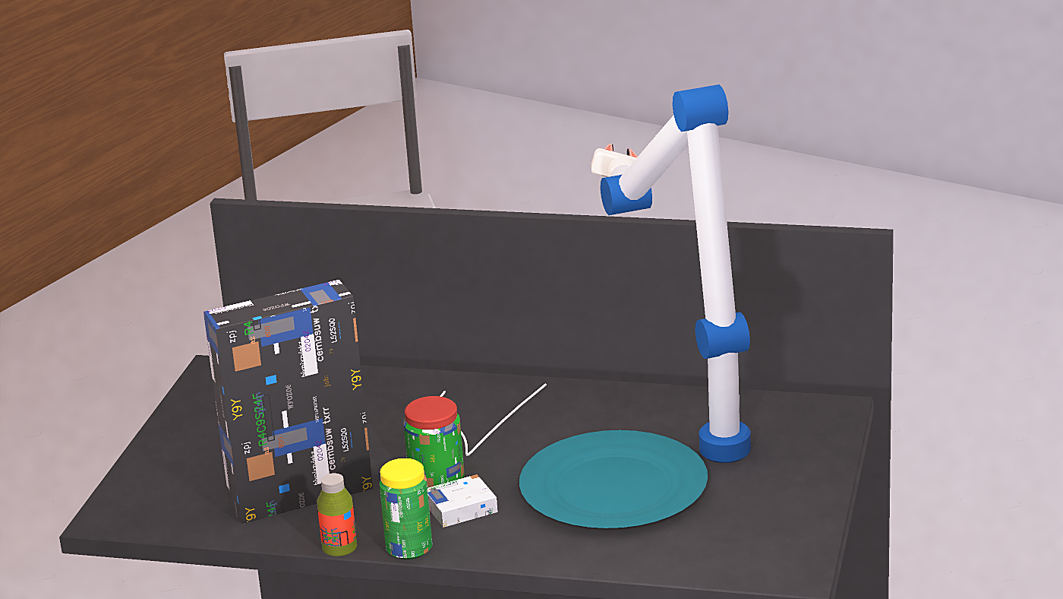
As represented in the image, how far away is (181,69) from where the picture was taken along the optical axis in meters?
6.426

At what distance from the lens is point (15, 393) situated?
5.638 m

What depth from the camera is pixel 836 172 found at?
6523 millimetres

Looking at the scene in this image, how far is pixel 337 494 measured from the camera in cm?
313.2

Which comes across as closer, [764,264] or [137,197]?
[764,264]

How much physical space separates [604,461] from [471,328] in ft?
1.645

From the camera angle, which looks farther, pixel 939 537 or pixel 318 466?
pixel 939 537

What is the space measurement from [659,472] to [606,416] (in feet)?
0.611

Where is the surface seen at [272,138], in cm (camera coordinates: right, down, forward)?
(-75.4, -46.7, 681.8)

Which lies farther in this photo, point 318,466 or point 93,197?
point 93,197

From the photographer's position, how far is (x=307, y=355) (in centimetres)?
318.6

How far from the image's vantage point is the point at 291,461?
10.639 feet

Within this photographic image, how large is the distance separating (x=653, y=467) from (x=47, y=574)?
2.019m

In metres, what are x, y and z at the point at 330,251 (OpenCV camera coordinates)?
(-0.322, -0.077, 3.755)

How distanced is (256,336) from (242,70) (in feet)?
7.117

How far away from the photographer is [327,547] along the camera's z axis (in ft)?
10.377

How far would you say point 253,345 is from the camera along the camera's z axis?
10.324ft
